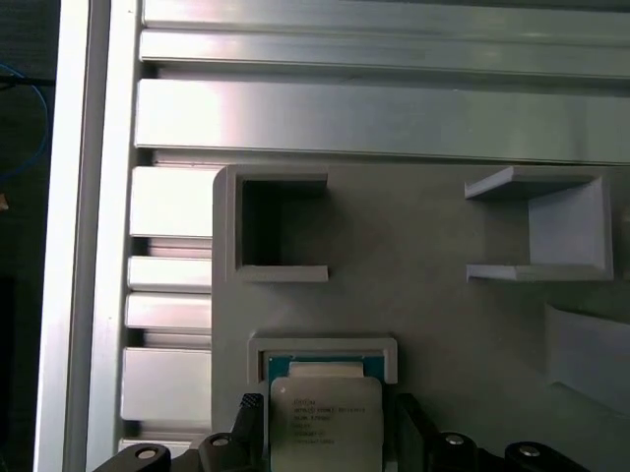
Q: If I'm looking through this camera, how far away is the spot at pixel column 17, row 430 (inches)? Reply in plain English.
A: Maybe 39.8 in.
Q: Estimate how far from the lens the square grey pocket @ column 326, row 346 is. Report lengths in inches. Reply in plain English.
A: The camera is 6.0 in from the square grey pocket @ column 326, row 346.
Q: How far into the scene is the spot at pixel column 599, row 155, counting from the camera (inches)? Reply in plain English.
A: 6.8 in.
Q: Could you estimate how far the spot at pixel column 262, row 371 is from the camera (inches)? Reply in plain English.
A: It's about 6.0 in away.
